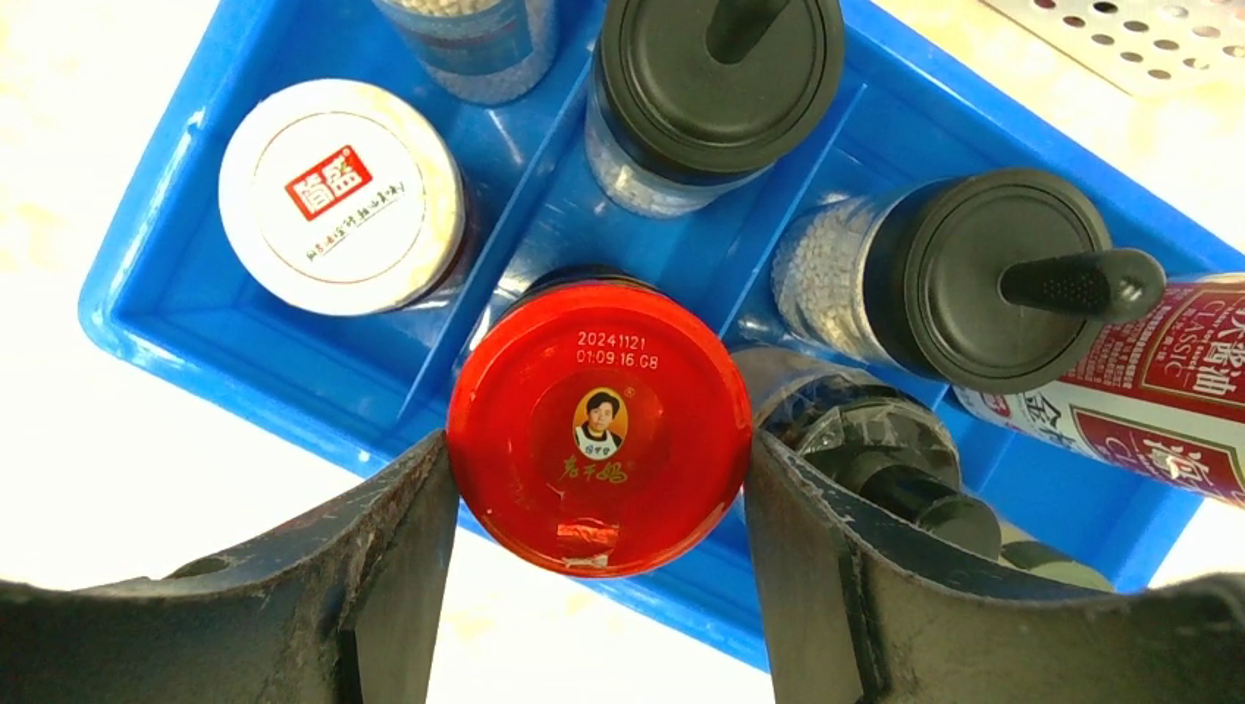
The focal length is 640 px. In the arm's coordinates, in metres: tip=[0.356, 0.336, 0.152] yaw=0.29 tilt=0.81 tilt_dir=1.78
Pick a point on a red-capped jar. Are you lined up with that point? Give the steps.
Red-capped jar: pixel (598, 424)
Going straight down, the gripper lands at: (606, 443)
Error right in the picture ≈ -0.003 m
Error up in the picture ≈ 0.007 m
Picture right, in the arm's axes = (cos(yaw), sin(yaw)) = (cos(0.29), sin(0.29)) = (0.958, 0.286)
Picture up, in the arm's axes = (-sin(yaw), cos(yaw)) = (-0.286, 0.958)
Move = error right · picture right + error up · picture up = -0.003 · (0.958, 0.286) + 0.007 · (-0.286, 0.958) = (-0.005, 0.006) m
Target = tip + move = (0.356, 0.336) + (-0.005, 0.006) = (0.351, 0.342) m
Distance to move = √((-0.005)² + 0.006²) = 0.008 m
Lined up (within 0.02 m)? 0.008 < 0.02, so yes
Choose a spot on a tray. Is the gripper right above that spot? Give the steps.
Tray: pixel (339, 382)
Going straight down, the gripper lands at: (606, 443)
Error right in the picture ≈ -0.088 m
Error up in the picture ≈ 0.006 m
Picture right, in the arm's axes = (cos(yaw), sin(yaw)) = (cos(0.29), sin(0.29)) = (0.958, 0.286)
Picture up, in the arm's axes = (-sin(yaw), cos(yaw)) = (-0.286, 0.958)
Move = error right · picture right + error up · picture up = -0.088 · (0.958, 0.286) + 0.006 · (-0.286, 0.958) = (-0.086, -0.019) m
Target = tip + move = (0.356, 0.336) + (-0.086, -0.019) = (0.270, 0.317) m
Distance to move = √((-0.086)² + (-0.019)²) = 0.088 m
Lined up (within 0.02 m)? 0.088 ≥ 0.02, so no
